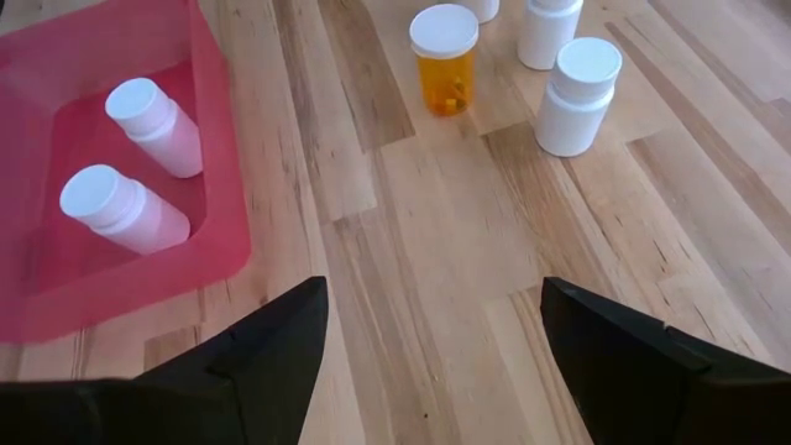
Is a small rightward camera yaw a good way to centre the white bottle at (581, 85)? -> Yes
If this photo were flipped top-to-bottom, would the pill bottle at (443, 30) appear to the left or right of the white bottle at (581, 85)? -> Left
